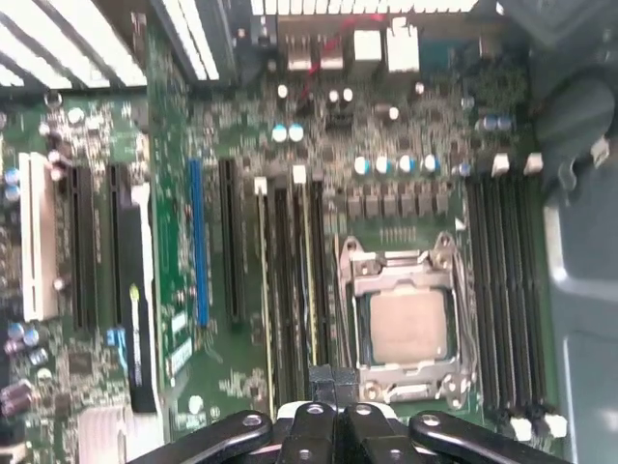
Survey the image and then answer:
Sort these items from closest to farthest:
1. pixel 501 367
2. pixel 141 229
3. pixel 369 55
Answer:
1. pixel 141 229
2. pixel 369 55
3. pixel 501 367

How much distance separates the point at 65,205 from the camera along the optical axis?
0.21 metres

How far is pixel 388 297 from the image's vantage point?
216 mm

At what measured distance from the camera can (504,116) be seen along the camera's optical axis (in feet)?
0.76

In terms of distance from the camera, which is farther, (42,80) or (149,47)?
(42,80)

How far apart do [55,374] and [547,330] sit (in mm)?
284

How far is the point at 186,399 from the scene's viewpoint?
0.695 feet

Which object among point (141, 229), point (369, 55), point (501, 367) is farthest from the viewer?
point (501, 367)

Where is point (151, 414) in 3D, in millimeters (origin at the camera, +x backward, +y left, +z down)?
(-147, 60, 68)

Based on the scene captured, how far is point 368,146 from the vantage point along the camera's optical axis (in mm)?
225

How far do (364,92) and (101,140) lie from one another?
0.15 m

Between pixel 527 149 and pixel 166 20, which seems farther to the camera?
pixel 527 149

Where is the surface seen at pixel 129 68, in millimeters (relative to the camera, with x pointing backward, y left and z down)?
(-196, 92, -88)

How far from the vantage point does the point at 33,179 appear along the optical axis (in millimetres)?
198

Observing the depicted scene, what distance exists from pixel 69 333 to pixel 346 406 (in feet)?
0.55

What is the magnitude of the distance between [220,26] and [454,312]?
0.19 metres

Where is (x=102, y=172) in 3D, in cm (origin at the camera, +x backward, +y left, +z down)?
(-21.4, 11.5, -3.7)

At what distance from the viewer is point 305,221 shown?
217 millimetres

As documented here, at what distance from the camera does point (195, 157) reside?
0.715 ft

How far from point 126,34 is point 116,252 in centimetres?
11.0

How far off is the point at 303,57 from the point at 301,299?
0.13 meters

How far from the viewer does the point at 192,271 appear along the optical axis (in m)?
0.20
